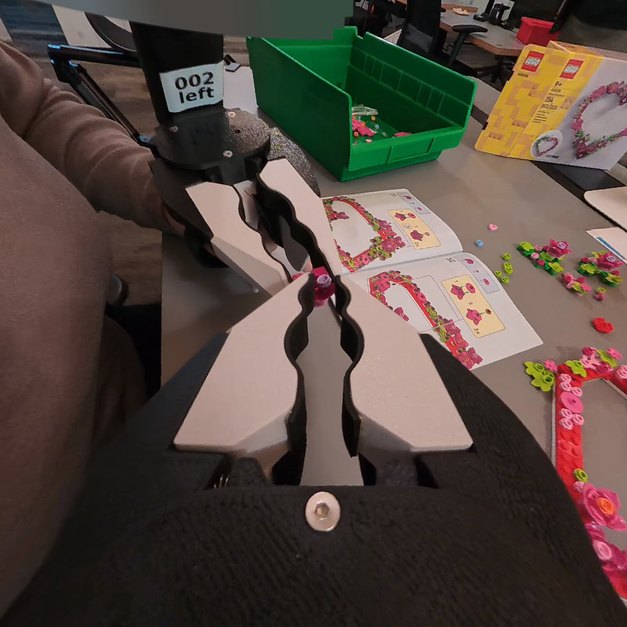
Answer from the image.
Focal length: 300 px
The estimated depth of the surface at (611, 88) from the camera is 39 cm.
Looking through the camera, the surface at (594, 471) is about 20 cm away.
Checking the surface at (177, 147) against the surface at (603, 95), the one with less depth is the surface at (177, 147).
